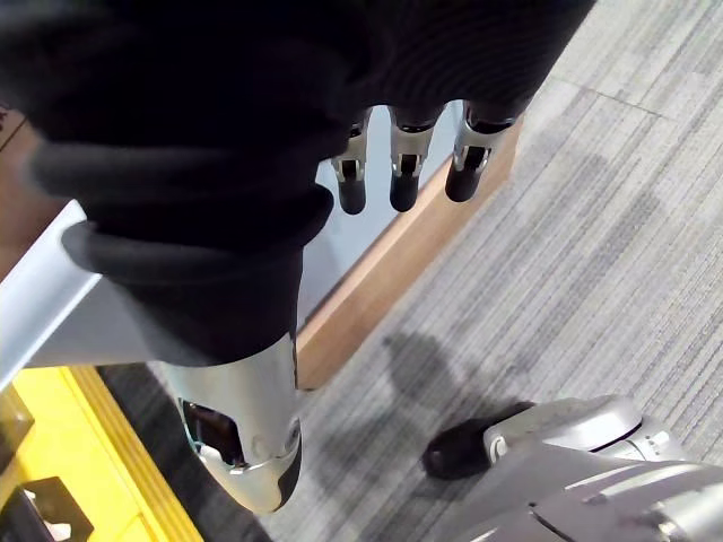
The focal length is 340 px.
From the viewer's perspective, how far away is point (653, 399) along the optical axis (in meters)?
0.475

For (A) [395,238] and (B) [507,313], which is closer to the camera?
(A) [395,238]

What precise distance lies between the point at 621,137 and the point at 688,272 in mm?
247

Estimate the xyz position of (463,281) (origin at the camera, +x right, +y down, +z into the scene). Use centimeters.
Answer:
(19.2, -0.4, 59.2)

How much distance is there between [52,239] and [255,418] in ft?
0.469

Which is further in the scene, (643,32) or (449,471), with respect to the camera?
(643,32)

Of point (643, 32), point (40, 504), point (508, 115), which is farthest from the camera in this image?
point (643, 32)

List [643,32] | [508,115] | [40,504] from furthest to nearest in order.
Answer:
[643,32], [40,504], [508,115]

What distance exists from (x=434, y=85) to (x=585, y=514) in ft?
0.639

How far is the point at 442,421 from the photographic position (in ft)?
1.801

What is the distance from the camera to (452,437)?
0.528 metres

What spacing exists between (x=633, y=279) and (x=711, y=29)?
0.496 meters

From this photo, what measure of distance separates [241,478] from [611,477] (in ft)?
0.671

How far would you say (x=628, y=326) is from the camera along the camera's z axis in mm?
506

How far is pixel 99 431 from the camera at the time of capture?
0.478 meters

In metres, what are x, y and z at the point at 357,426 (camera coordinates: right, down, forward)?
(0.009, 0.244, 0.586)

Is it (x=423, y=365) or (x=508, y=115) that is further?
(x=423, y=365)

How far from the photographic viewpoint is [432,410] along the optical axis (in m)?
0.557

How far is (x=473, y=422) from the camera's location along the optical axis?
530mm

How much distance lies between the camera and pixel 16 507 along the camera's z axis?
41.7 cm

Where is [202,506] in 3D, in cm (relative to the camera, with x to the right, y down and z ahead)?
(-27.6, 41.0, 62.9)

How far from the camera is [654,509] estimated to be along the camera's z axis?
0.144 meters

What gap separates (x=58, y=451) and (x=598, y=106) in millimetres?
1024
